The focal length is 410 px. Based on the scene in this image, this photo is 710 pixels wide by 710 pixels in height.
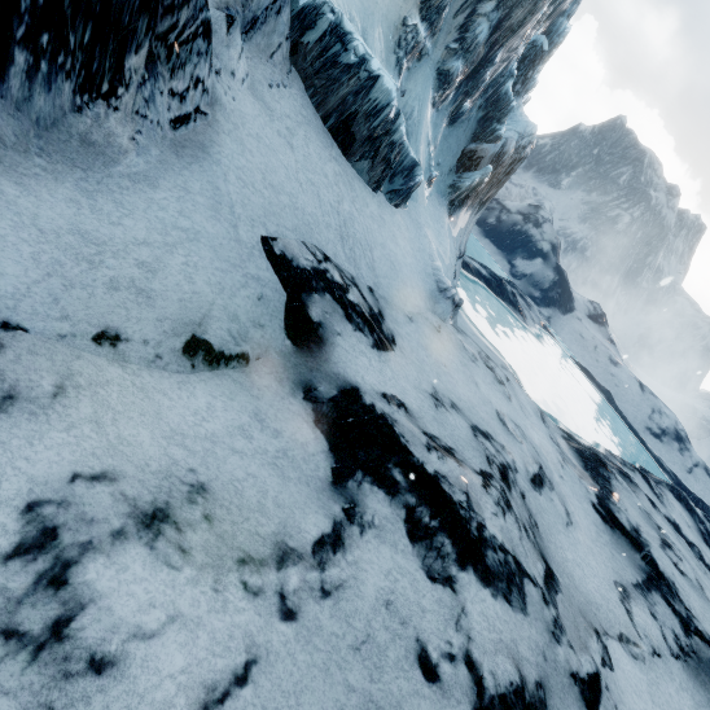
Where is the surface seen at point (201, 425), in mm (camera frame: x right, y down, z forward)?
(-1260, 584, 3454)

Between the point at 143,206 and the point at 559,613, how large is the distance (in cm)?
655

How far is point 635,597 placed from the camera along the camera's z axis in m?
7.65

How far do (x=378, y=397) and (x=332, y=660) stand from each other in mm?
2855

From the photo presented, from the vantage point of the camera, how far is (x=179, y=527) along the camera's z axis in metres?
2.74

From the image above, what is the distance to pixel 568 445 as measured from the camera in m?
12.3

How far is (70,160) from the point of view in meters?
3.65

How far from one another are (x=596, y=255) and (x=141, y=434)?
287 ft

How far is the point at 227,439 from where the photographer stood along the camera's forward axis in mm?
3528

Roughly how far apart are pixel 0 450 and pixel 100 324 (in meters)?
1.19

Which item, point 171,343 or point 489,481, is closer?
point 171,343

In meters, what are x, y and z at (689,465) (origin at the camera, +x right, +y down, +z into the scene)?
(27.91, 9.24, 33.79)

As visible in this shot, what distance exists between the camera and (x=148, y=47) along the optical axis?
13.1 ft

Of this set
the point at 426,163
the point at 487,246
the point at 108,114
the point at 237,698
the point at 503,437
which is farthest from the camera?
the point at 487,246

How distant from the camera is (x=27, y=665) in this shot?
1.92m

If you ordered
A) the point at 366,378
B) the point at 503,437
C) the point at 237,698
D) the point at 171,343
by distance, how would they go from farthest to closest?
the point at 503,437 > the point at 366,378 > the point at 171,343 > the point at 237,698

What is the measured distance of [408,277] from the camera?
931 centimetres

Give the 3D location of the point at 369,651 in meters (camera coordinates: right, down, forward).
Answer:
(0.11, 2.19, 3.07)

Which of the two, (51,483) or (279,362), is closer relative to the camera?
(51,483)

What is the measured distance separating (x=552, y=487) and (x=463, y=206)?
10.6 metres

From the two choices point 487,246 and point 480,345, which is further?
point 487,246

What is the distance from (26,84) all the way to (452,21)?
11.5 m

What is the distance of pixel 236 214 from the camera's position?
4831mm
